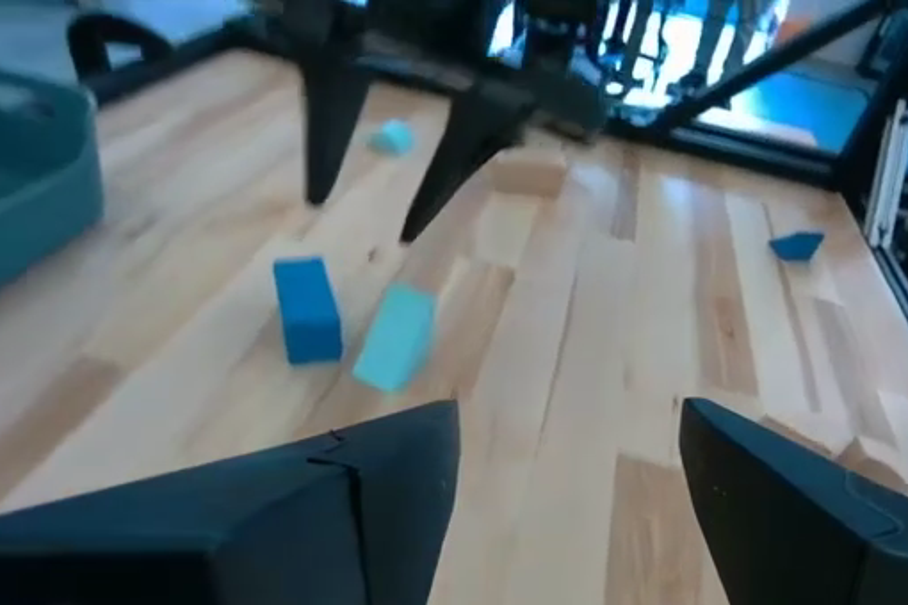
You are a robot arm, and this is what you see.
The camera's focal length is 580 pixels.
**Question:** Measure how far the tan wooden block at [529, 168] sits above or below the gripper's centerline in the wrist view.
**Answer:** 1.2cm up.

**Question:** Is the darker blue block at [310, 319] found on the right side of the jaws from the camera's view?
**Answer:** No.

**Question:** How far away along the pointing direction is the darker blue block at [310, 319] from the gripper fingertips?
**Answer:** 20.1cm.

**Question:** Is the tan wooden block at [529, 168] still farther away than 34cm along the line the tool tip is pointing?
**Answer:** Yes.

**Question:** does the gripper's pointing line pass within 5cm of the pale cyan block at [397, 340]
**Answer:** No.

**Question:** Quick one: depth of the pale cyan block at [397, 340]?
**Answer:** 32.9cm.

